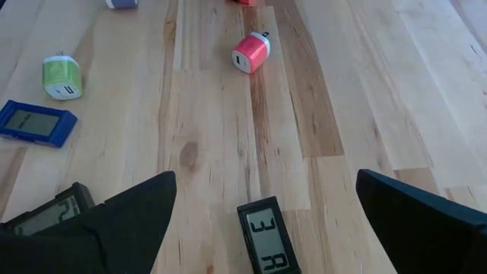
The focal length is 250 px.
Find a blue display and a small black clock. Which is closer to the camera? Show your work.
Blue display: at (34, 124), depth ≈ 23.4 cm
Small black clock: at (268, 242), depth ≈ 19.6 cm
Compare the depths: 19.6 < 23.4
Closer: small black clock
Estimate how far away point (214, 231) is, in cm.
21.0
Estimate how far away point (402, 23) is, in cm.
34.0
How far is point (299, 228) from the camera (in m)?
0.214
